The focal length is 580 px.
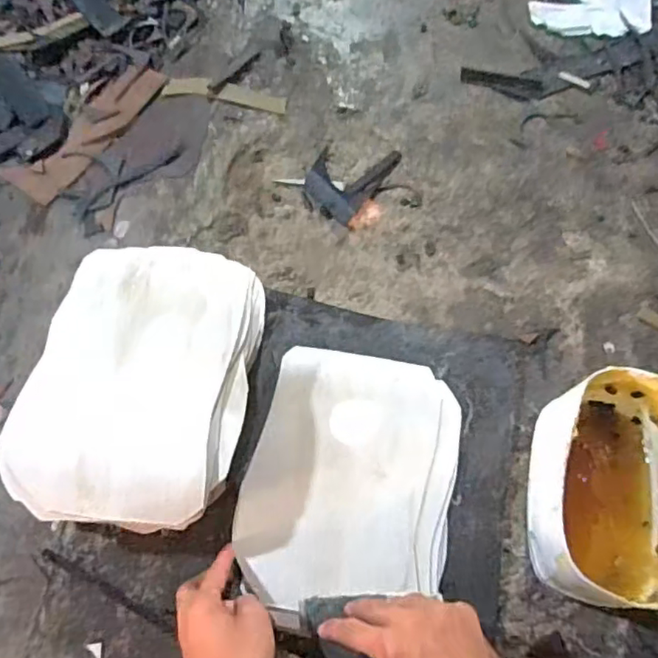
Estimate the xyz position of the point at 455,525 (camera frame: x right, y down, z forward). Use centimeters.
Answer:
(12.6, 19.6, 59.5)

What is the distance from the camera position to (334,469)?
60.2 centimetres

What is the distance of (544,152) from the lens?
81.2cm

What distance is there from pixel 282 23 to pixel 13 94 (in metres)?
0.404

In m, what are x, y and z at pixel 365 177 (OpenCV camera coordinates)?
(0.048, -0.202, 0.771)

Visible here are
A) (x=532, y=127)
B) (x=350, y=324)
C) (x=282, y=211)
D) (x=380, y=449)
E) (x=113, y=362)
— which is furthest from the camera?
(x=532, y=127)

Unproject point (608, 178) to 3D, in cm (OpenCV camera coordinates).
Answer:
(38.0, -20.6, 80.3)

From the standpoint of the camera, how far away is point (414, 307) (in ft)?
2.321

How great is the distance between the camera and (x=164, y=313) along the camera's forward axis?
557mm

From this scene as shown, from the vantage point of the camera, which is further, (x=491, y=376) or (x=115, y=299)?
(x=491, y=376)

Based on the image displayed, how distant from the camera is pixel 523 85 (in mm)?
855

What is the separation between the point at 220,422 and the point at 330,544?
16.7cm

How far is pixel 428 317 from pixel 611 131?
1.361 feet

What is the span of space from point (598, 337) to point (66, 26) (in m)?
0.864

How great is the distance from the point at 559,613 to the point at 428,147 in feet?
1.867

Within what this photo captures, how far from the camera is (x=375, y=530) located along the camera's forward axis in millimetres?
585

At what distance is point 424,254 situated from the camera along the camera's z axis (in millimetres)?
735

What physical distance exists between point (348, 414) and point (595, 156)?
52.2cm

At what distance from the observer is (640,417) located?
0.616m

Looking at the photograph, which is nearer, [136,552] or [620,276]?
[136,552]

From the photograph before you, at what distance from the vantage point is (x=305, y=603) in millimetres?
541

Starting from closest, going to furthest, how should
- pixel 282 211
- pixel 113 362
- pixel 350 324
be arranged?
1. pixel 113 362
2. pixel 350 324
3. pixel 282 211

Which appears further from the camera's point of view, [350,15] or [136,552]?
[350,15]
